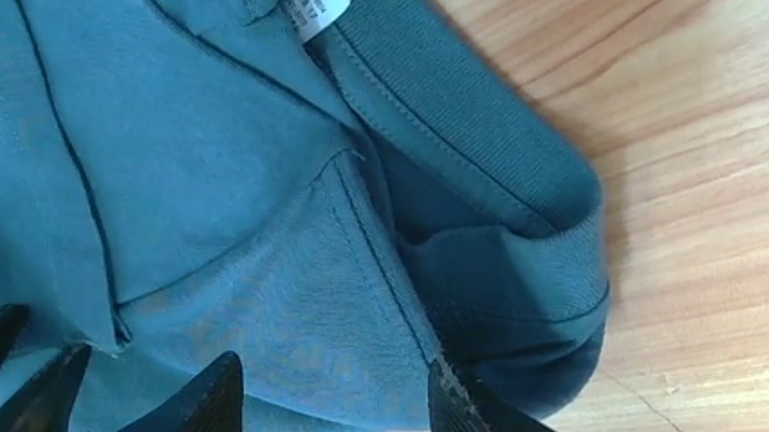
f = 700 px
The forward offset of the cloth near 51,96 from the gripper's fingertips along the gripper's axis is 94 mm.
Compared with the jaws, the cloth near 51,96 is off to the left.
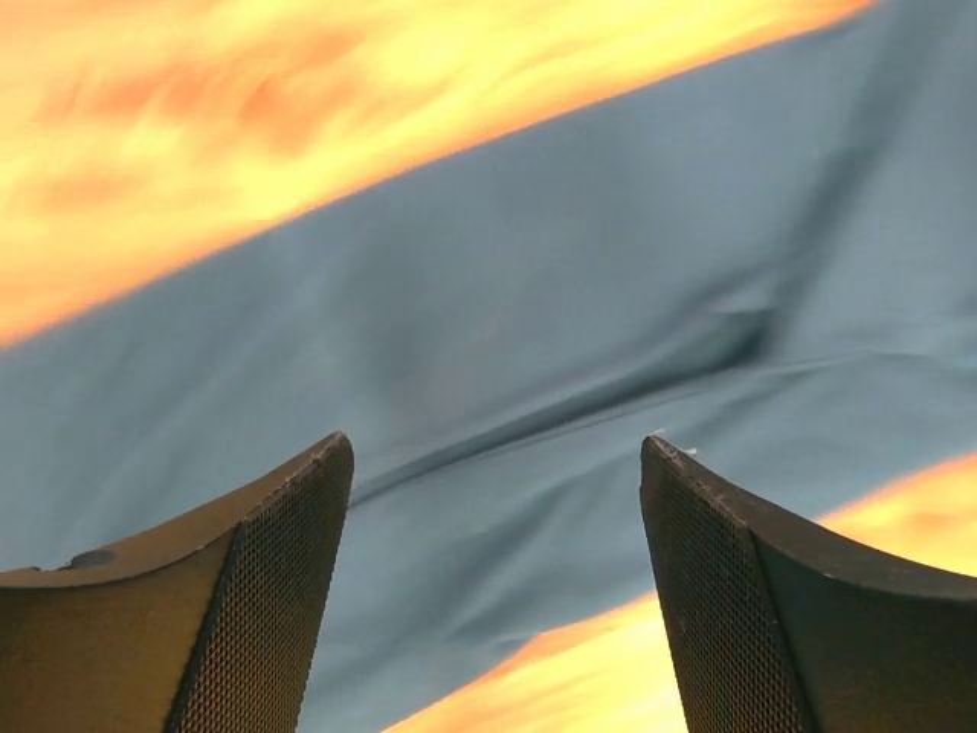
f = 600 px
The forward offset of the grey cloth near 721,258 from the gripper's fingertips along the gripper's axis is 153 mm.
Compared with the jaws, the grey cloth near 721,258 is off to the right.
